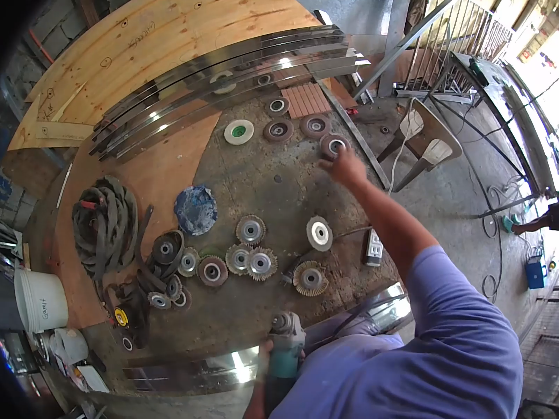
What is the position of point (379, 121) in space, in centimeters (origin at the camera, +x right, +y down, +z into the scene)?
(79.9, -73.4, 152.6)

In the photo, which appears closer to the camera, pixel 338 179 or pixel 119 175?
pixel 338 179

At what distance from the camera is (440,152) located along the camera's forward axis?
3.429 ft

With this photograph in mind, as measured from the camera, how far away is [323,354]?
36.4 centimetres

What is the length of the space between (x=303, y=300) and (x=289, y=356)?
0.596 ft

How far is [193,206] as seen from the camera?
602mm

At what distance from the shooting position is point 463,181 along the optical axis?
4.504 ft

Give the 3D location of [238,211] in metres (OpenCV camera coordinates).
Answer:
(-0.118, 0.007, 0.608)

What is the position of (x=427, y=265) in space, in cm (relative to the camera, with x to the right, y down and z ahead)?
(21.3, 8.2, 25.2)

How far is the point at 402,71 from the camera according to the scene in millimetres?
1399

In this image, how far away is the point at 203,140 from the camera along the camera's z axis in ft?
2.197

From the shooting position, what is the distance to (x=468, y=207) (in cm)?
129.0

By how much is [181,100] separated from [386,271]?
2.738 feet

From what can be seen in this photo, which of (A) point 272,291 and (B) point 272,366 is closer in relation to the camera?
(B) point 272,366

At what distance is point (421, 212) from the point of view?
4.330ft

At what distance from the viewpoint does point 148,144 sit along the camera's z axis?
0.687 m

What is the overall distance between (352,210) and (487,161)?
211.2 centimetres

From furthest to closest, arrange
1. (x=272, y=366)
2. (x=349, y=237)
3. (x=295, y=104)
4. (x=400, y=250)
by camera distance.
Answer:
(x=295, y=104) > (x=349, y=237) > (x=272, y=366) > (x=400, y=250)

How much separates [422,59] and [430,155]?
120.1 centimetres

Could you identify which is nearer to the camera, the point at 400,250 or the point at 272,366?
the point at 400,250

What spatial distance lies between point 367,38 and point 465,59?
2.764 feet

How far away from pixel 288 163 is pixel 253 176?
113 mm

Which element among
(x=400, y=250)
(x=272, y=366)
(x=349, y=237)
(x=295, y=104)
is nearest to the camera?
(x=400, y=250)
